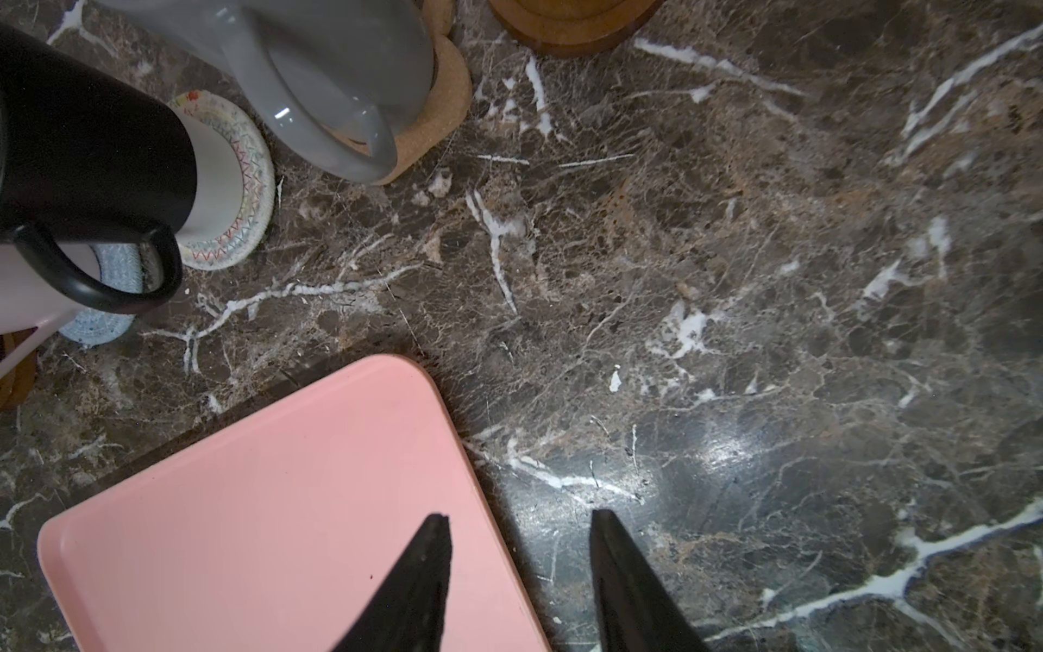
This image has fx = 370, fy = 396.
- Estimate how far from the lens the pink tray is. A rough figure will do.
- 26 centimetres
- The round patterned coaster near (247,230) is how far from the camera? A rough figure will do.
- 23 centimetres
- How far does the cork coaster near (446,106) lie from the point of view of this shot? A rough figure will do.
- 20 centimetres
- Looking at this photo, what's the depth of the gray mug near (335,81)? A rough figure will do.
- 15 centimetres
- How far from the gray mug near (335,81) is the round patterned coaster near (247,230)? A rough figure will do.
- 14 centimetres
